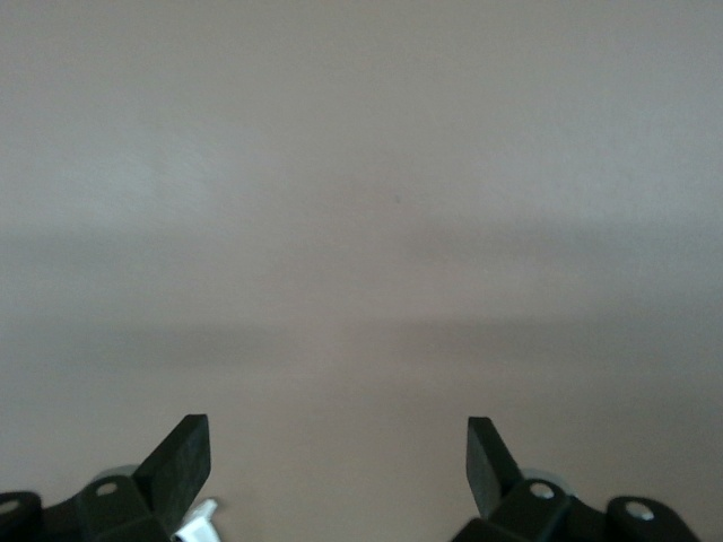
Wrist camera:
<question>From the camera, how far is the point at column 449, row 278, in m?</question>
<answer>0.360 m</answer>
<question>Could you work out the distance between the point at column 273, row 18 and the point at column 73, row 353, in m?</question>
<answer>0.317 m</answer>
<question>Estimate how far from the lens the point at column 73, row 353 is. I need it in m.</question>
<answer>0.366 m</answer>
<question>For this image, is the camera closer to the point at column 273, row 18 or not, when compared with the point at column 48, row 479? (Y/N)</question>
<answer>Y</answer>
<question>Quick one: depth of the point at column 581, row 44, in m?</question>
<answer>0.333 m</answer>
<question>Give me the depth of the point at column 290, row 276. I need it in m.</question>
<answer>0.358 m</answer>
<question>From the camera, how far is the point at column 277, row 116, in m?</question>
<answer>0.339 m</answer>
